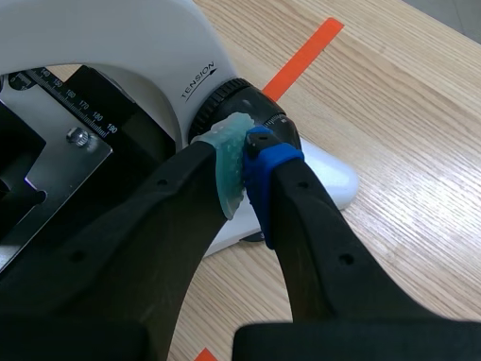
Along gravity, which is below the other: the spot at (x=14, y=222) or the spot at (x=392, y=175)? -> The spot at (x=392, y=175).
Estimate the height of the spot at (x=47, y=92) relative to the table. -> About 0.190 meters.
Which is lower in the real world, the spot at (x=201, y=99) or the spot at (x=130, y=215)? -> The spot at (x=201, y=99).
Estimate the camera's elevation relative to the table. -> About 0.345 meters.
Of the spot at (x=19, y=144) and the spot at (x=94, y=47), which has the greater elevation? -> The spot at (x=94, y=47).
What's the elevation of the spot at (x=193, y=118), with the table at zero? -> About 0.145 meters.
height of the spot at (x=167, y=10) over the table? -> About 0.221 meters.
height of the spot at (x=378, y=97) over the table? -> About 0.000 meters.
